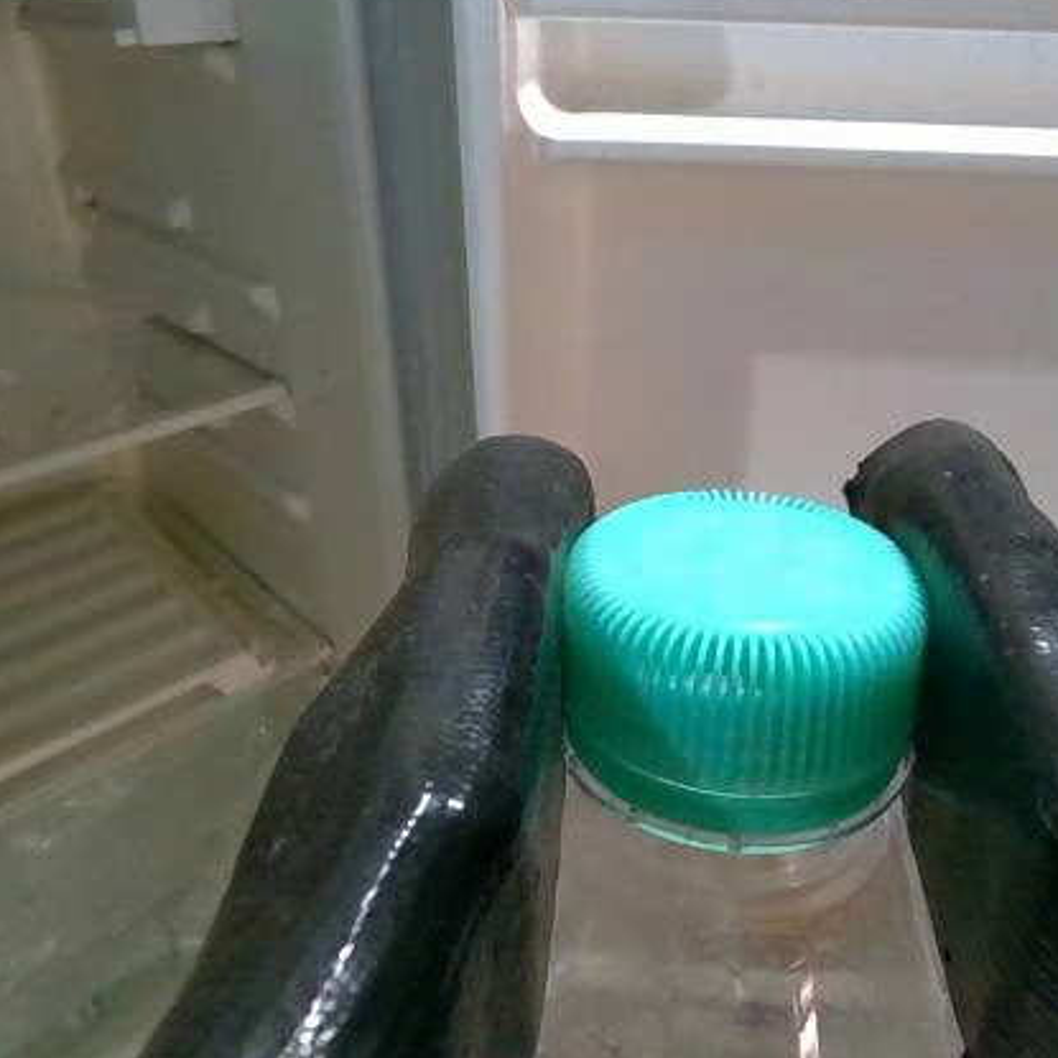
Measure the width of the ribbed teal cap near [740, 628] from the image. Reply in plain English.
I'd put it at 26 millimeters.
Estimate the distance from the camera to the ribbed teal cap near [740, 628]. Reply in plain English.
72 millimeters from the camera.
